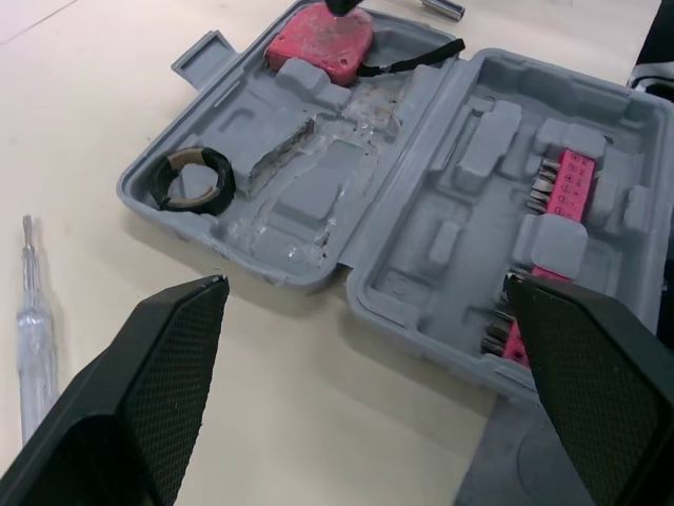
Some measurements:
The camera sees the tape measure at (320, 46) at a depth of 10 inches.
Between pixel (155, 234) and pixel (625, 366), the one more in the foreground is pixel (625, 366).
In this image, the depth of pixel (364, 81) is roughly 10 inches.
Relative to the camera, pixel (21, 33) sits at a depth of 12 inches.
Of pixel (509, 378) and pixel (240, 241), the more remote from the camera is pixel (240, 241).
